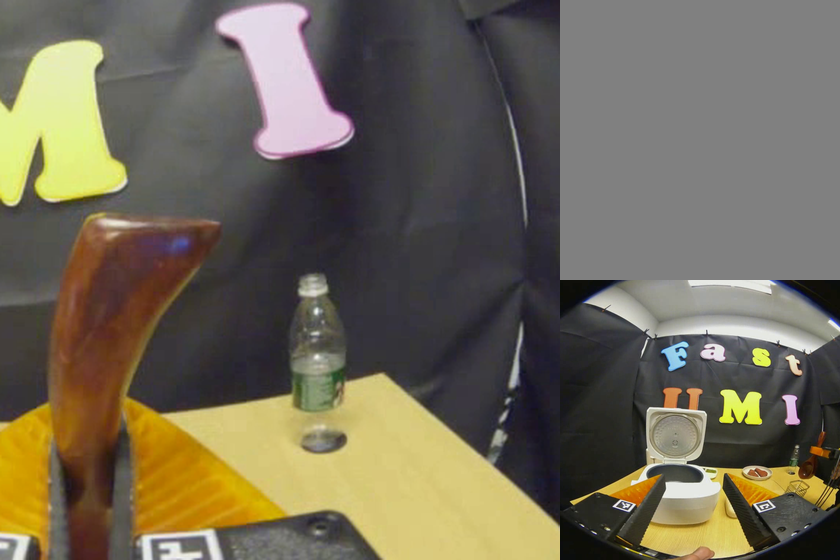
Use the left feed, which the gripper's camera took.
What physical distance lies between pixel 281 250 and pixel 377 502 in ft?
1.52

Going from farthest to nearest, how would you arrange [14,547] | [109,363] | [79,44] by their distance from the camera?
1. [79,44]
2. [109,363]
3. [14,547]

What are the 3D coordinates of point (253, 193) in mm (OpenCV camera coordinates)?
(-39, -151, 716)

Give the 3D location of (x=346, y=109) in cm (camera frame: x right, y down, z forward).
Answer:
(13.0, -30.7, 73.5)

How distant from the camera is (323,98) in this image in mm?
722

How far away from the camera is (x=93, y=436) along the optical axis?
0.10 m

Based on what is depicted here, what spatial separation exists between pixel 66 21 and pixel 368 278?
71.9 centimetres

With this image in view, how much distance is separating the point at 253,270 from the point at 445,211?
1.223 ft

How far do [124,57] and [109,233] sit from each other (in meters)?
0.72

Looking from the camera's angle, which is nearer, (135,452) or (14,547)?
(14,547)

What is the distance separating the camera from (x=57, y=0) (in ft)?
1.98

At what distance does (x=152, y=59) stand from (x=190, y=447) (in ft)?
2.40

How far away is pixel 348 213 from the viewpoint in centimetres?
76.0

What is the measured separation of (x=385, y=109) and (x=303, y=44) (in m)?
0.19

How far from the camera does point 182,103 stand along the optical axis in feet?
2.22

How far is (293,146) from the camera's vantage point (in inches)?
28.37

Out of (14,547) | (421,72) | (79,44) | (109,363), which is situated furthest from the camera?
(421,72)

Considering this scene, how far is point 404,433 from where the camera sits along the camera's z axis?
524 mm

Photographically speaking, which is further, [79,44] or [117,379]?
[79,44]

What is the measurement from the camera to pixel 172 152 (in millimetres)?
684

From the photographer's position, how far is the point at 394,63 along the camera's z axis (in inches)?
29.33

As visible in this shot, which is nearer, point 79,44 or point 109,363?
point 109,363

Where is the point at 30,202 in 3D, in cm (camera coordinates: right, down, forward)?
(-39.0, -13.8, 64.4)
